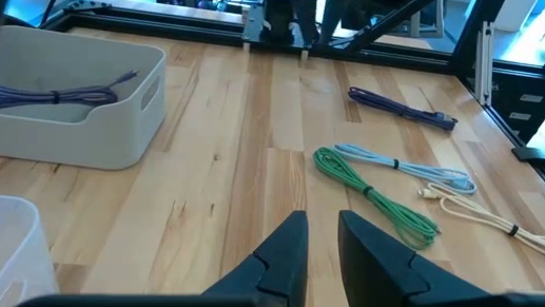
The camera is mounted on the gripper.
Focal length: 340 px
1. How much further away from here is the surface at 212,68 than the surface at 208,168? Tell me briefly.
About 18.9 cm further away.
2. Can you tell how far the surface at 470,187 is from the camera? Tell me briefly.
Close to 38.6 cm.
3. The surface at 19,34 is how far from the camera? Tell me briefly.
Depth: 38.4 cm.
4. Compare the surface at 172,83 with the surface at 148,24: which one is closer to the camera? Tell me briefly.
Closer: the surface at 172,83
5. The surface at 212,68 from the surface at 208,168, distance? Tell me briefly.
Best guess: 24.5 cm.
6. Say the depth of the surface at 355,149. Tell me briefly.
41.6 cm from the camera.
